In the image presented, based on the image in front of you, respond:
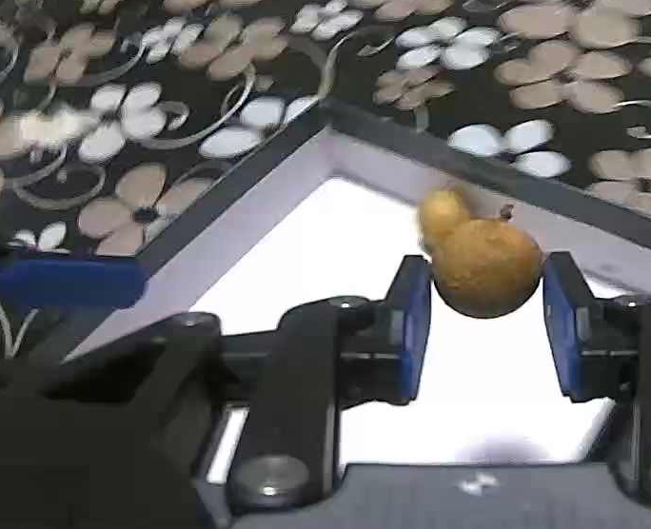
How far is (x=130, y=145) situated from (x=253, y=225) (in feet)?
0.391

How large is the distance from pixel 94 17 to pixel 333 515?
0.518 meters

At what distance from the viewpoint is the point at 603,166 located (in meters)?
0.316

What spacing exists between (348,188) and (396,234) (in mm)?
38

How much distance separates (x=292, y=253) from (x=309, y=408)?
0.777 ft

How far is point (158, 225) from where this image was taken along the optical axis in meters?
0.342

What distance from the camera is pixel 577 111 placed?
34.4cm

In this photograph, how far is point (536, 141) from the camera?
33.5 centimetres

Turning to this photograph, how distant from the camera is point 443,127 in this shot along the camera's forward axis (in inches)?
13.96

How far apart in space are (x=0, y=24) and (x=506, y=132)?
42.8 centimetres

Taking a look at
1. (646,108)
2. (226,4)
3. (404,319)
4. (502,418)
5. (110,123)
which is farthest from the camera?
(226,4)

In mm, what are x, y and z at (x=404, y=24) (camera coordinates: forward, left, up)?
(425, -48, 151)

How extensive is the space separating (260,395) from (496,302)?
0.070 meters

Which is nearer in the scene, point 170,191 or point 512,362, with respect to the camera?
point 512,362

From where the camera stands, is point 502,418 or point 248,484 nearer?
point 248,484

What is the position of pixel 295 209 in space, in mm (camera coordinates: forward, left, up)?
(329, 14, 25)

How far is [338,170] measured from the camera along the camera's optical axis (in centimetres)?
33.7

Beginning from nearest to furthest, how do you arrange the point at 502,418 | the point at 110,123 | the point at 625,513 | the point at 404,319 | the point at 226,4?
the point at 625,513 → the point at 404,319 → the point at 502,418 → the point at 110,123 → the point at 226,4

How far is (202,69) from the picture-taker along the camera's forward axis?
0.428 metres

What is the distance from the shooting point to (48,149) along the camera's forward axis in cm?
39.8

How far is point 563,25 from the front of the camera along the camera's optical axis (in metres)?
0.398

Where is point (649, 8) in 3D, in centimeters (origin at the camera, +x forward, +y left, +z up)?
(39.5, -20.5, 16.1)
